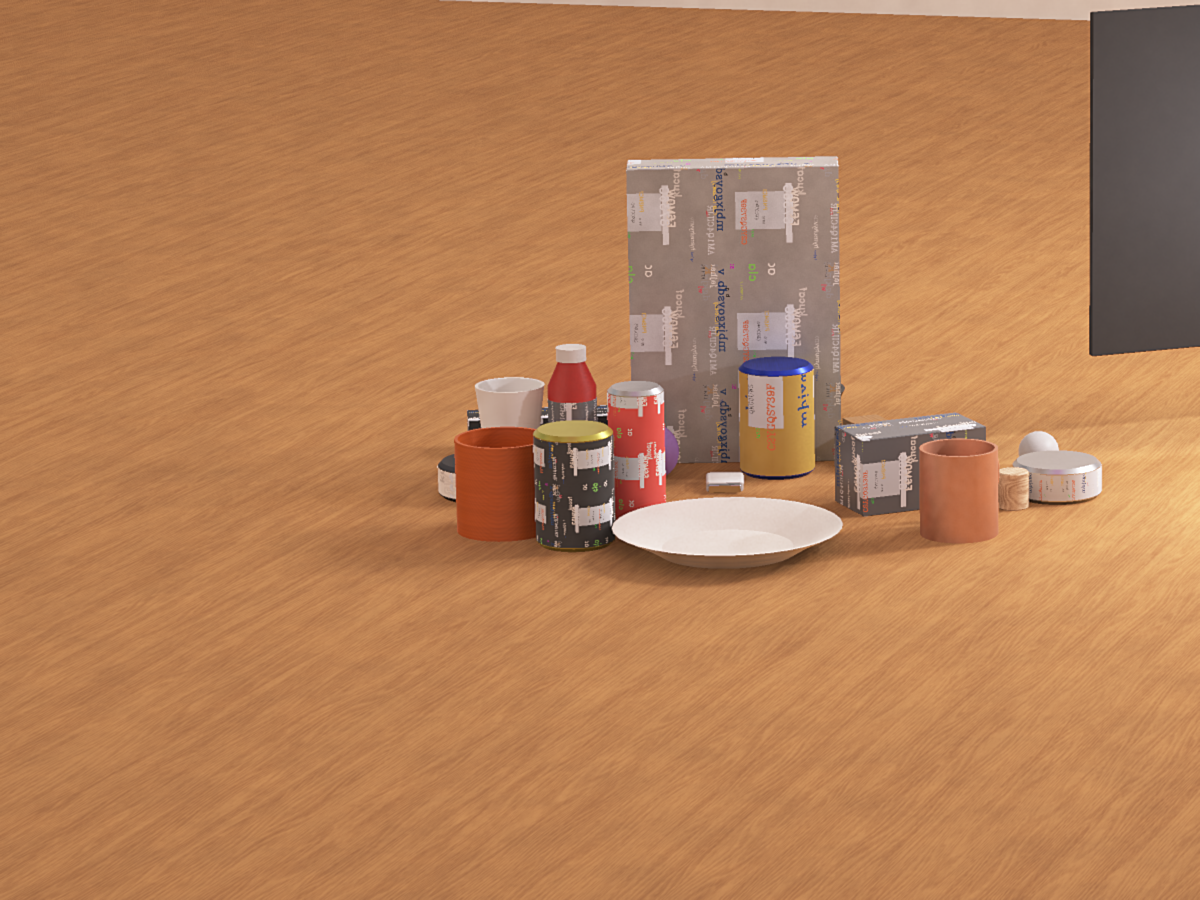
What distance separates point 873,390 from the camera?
448.5 centimetres

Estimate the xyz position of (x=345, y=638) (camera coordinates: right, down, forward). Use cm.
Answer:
(-22.0, 16.3, 359.9)

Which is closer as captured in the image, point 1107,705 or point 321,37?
point 1107,705

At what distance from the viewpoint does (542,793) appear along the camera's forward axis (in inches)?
124.89

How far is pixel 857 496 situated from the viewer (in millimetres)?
3968

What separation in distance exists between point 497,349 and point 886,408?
1.774 feet

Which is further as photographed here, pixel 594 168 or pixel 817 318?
pixel 594 168

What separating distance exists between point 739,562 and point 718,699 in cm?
39.1

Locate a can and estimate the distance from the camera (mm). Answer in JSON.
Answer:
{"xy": [637, 444], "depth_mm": 3910}

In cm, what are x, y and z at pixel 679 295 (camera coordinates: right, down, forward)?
(7.9, -15.3, 414.4)

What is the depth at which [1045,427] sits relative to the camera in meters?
4.30

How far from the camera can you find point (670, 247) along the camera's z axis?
4.13 meters

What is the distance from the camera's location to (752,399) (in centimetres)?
409.6

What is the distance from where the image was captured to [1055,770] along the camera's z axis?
3.20 m

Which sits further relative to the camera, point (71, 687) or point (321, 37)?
point (321, 37)

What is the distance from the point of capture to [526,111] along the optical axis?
21.068 feet

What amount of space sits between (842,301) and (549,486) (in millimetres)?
1170

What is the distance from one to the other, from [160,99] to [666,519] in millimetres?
2893
